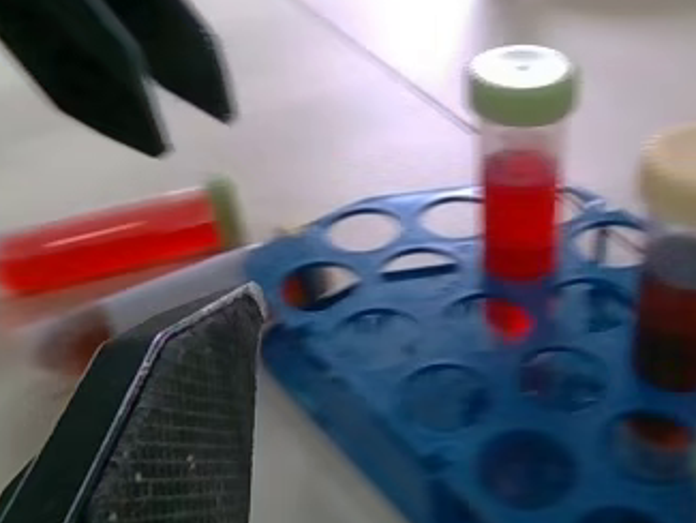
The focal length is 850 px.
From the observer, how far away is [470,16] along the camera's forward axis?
1.913 ft

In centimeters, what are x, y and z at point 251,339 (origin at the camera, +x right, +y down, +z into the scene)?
(-1.1, 0.9, 10.2)

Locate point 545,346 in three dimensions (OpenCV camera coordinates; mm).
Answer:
(61, 26, 252)

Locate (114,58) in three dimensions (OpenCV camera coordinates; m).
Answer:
(-0.069, -0.061, 0.263)

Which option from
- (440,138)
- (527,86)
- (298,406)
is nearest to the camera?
(527,86)

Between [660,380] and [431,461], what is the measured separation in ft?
0.225

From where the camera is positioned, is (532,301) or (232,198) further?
(232,198)

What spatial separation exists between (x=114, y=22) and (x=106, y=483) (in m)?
0.225

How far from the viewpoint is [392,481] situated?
0.256m

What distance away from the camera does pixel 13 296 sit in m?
0.372

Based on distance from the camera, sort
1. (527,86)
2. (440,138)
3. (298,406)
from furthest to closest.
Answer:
1. (440,138)
2. (298,406)
3. (527,86)

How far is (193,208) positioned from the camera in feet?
1.193

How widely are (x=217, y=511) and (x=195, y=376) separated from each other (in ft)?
0.043

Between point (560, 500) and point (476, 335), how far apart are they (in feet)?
0.210

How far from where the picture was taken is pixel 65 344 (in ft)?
1.026

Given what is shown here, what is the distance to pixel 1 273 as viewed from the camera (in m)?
0.361

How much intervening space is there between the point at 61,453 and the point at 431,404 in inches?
7.21

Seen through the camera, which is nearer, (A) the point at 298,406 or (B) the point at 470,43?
(A) the point at 298,406

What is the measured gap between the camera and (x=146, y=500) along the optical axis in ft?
0.231

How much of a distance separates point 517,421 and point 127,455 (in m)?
0.175

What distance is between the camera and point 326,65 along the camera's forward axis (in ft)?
1.771

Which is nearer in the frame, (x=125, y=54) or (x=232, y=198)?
(x=125, y=54)

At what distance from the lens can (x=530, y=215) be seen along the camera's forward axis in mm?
260
